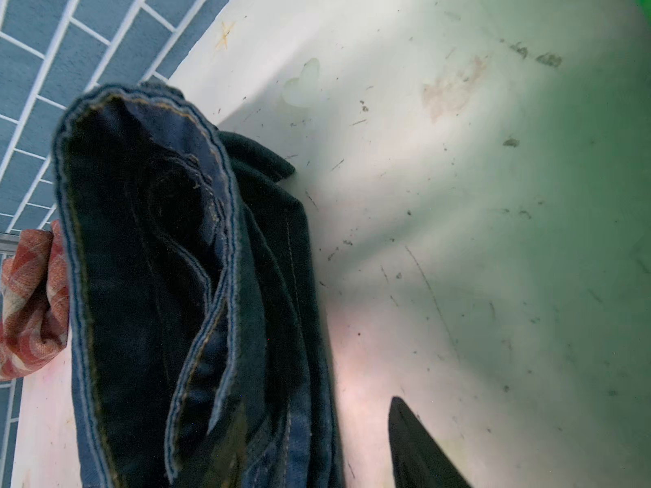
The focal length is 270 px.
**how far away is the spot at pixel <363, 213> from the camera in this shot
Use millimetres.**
151 millimetres.

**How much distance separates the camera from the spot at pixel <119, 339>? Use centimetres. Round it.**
11 centimetres.

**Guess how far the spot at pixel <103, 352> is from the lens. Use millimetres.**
99 millimetres.

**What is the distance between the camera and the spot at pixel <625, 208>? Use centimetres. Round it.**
10 centimetres.

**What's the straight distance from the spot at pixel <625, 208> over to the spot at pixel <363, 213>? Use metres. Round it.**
0.10 metres.

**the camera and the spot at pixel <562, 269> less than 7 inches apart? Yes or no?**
Yes.

